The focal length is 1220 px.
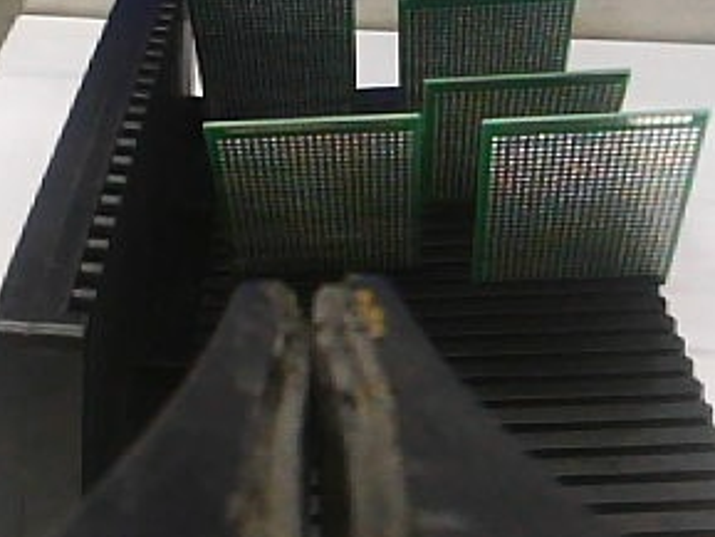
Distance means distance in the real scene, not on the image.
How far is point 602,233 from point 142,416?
0.472ft

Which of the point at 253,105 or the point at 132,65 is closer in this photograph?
the point at 132,65

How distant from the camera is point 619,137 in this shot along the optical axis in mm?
334

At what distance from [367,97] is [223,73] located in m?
0.063

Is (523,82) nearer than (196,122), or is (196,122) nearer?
(523,82)

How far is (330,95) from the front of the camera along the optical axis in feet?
1.474

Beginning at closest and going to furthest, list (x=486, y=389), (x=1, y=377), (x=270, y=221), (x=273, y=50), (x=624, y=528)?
(x=1, y=377)
(x=624, y=528)
(x=486, y=389)
(x=270, y=221)
(x=273, y=50)

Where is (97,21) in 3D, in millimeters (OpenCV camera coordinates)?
(-127, -120, 581)

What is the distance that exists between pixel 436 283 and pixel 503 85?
0.066 m

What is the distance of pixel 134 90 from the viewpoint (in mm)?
340

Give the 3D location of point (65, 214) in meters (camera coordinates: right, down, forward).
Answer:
(-0.069, -0.013, 0.287)

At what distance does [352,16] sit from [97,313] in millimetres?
192

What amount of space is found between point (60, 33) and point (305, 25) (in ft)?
0.623

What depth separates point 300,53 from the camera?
43.5 centimetres

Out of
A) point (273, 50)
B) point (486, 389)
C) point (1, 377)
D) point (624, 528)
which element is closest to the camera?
point (1, 377)

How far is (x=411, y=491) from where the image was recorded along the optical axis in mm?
79

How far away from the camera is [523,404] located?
0.340 m

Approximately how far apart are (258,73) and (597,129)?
153 millimetres

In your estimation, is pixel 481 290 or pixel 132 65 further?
pixel 481 290

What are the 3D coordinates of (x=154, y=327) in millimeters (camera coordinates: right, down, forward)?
(-58, 17, 353)

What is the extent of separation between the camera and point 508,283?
1.259 feet

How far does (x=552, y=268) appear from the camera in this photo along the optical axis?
382 millimetres

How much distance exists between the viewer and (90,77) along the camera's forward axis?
0.342m
